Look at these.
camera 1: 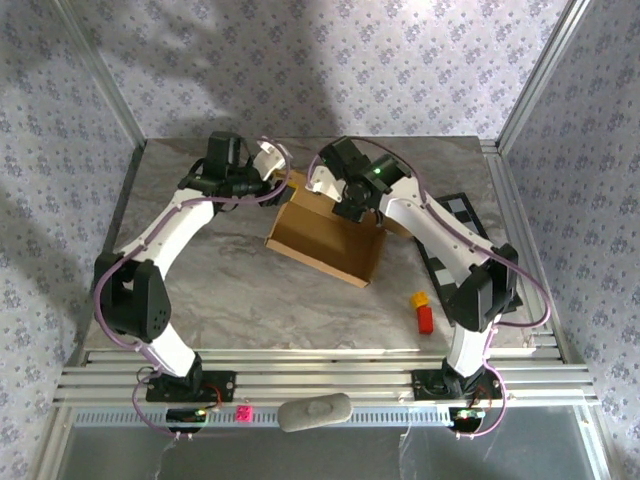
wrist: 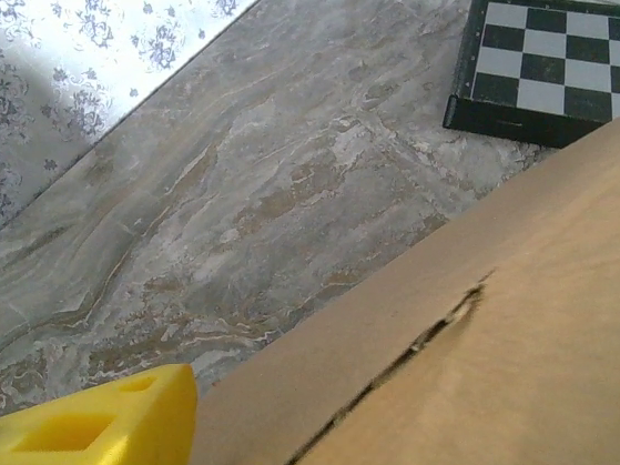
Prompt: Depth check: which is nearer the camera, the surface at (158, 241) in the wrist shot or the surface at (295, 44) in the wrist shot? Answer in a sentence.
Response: In the comparison between the surface at (158, 241) in the wrist shot and the surface at (295, 44) in the wrist shot, the closer to the camera is the surface at (158, 241) in the wrist shot.

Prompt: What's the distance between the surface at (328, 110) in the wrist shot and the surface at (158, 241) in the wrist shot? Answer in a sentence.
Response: The 3D distance between the surface at (328, 110) in the wrist shot and the surface at (158, 241) in the wrist shot comes to 8.5 inches.

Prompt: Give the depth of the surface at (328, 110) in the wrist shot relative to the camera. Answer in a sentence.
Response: The distance from the camera to the surface at (328, 110) in the wrist shot is 17.9 inches.

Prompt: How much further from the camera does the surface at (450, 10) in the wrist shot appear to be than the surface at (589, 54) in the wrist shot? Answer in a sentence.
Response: The surface at (450, 10) in the wrist shot is more remote from the camera than the surface at (589, 54) in the wrist shot by 4.7 inches.

